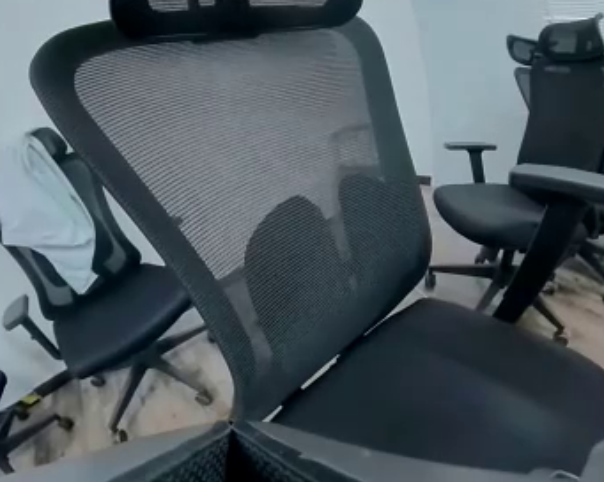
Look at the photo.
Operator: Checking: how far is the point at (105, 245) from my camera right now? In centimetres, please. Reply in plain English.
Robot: Relative to the camera, the point at (105, 245) sits at a depth of 90.8 cm.
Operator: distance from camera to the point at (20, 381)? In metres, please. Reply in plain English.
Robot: The camera sees the point at (20, 381) at a depth of 0.768 m.
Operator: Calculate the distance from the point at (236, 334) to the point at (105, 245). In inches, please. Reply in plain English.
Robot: From the point at (236, 334) to the point at (105, 245) it is 38.3 in.
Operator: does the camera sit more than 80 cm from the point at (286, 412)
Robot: no
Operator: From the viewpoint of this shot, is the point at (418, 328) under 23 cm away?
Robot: no
